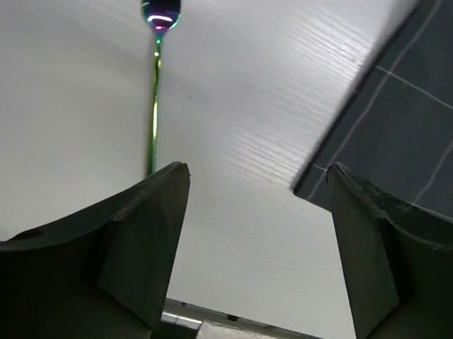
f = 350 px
In which direction and by how much should the end effector translate sideways to align with the fork near (160, 4)?
Options: 60 millimetres right | 60 millimetres left
60 millimetres left
Along the approach axis only, how far from the fingertips to the fork near (160, 4)?
Options: 113 millimetres | 54 millimetres
113 millimetres
